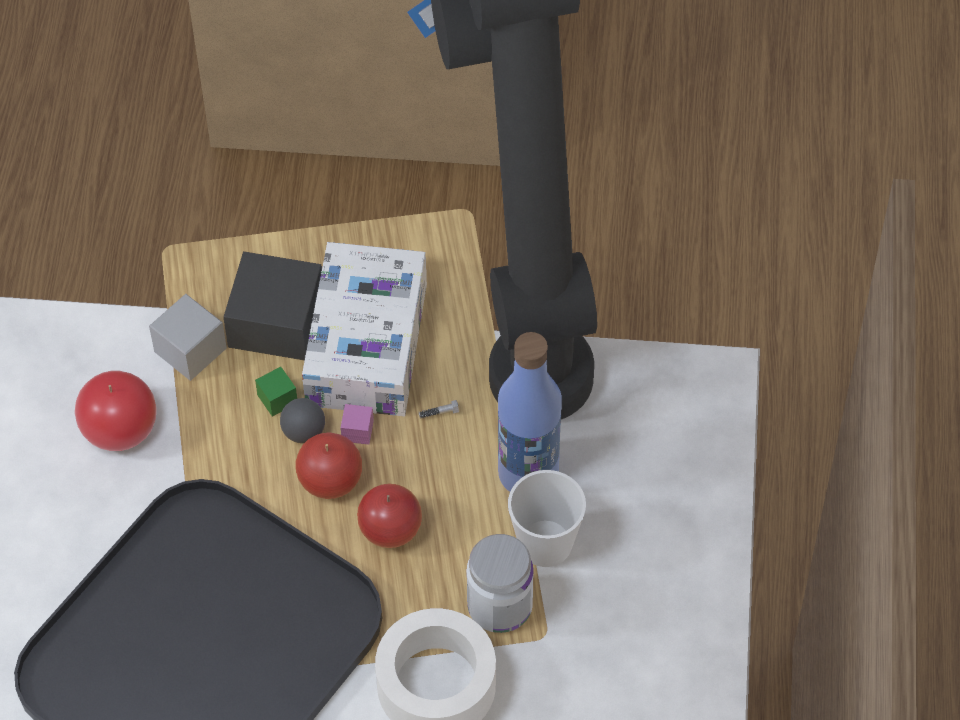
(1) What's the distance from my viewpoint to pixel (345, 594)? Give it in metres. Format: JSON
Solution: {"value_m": 2.57}
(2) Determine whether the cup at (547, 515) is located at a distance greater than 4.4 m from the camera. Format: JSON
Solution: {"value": false}
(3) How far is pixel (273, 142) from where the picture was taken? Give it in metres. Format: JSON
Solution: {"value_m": 3.70}
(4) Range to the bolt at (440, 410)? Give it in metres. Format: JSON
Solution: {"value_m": 2.67}
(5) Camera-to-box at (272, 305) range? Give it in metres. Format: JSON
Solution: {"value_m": 2.68}
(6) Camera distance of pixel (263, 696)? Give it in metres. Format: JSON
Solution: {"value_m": 2.51}
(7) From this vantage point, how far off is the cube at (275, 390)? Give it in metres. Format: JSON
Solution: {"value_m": 2.66}
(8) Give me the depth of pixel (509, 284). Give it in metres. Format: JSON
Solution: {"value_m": 2.54}
